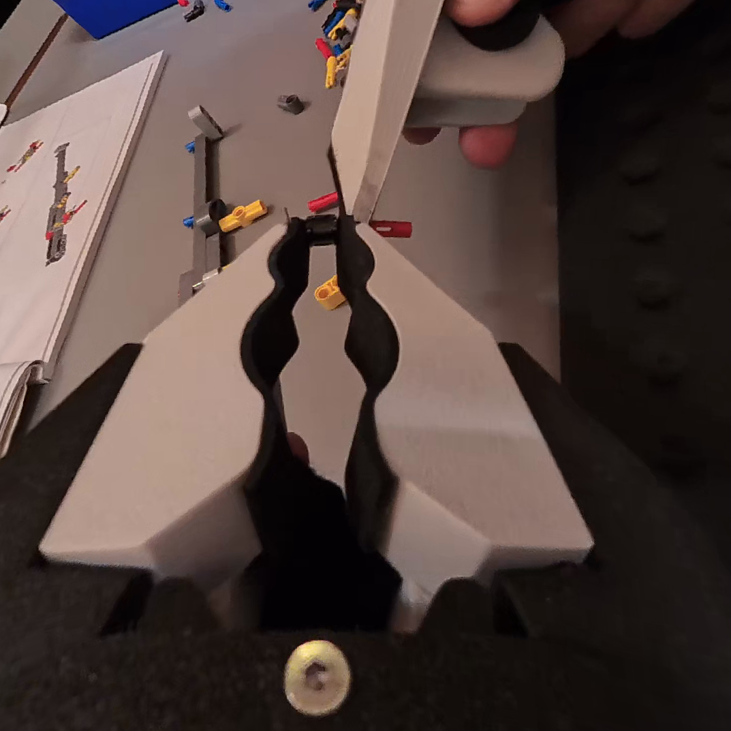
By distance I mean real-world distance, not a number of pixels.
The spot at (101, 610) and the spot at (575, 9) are 7.7 in apart.
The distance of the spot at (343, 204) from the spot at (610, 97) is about 4.1 in.
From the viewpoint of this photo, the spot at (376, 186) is 5.6 in away.
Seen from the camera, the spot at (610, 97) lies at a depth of 7.1 in.
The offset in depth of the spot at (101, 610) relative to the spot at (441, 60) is -3.1 in.
